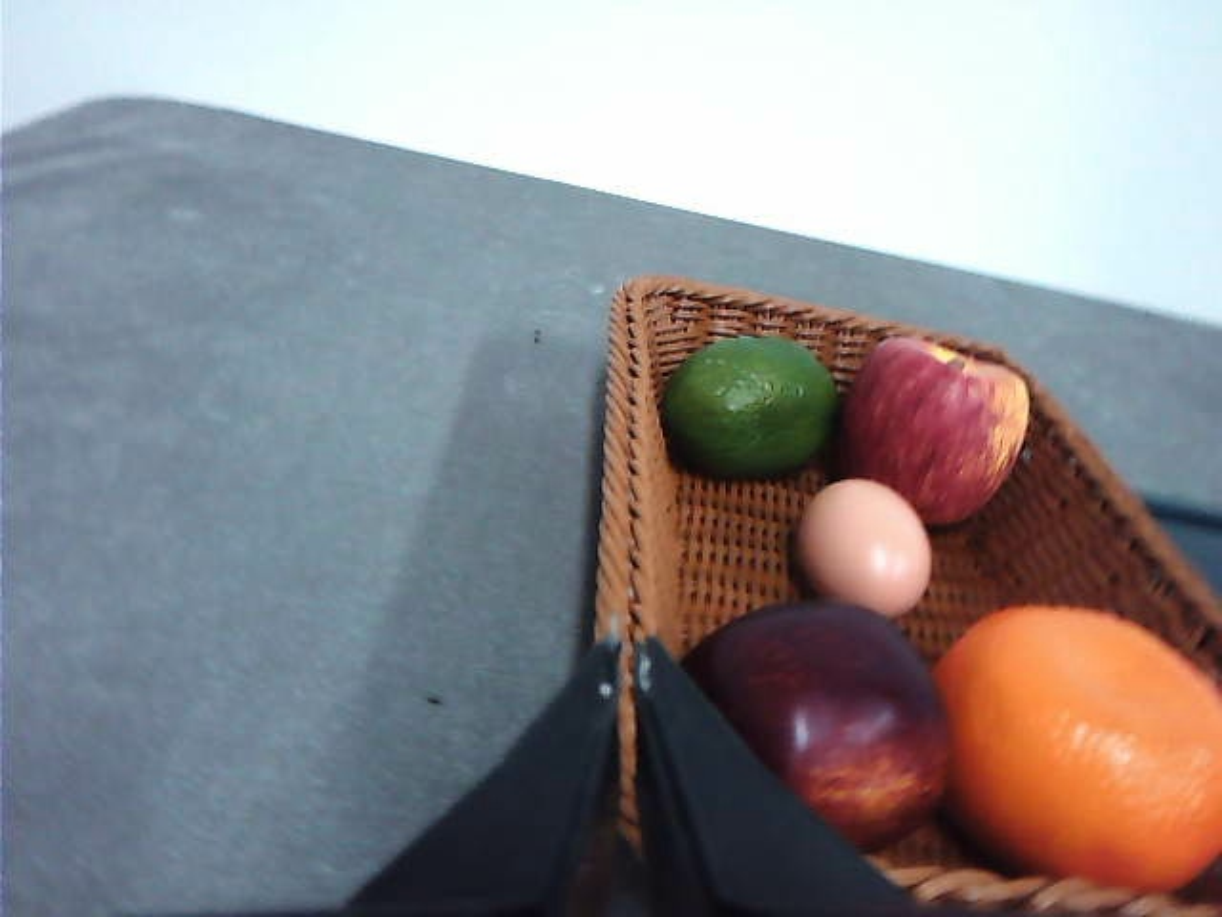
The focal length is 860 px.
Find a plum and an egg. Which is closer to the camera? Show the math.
Plum: pixel (833, 713), depth ≈ 19.3 cm
Egg: pixel (863, 545), depth ≈ 28.8 cm
Comparison: 19.3 < 28.8
Closer: plum
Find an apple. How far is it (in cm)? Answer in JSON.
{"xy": [932, 428], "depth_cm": 32.9}
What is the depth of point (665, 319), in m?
0.395
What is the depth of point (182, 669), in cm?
24.4
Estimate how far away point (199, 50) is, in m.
0.651
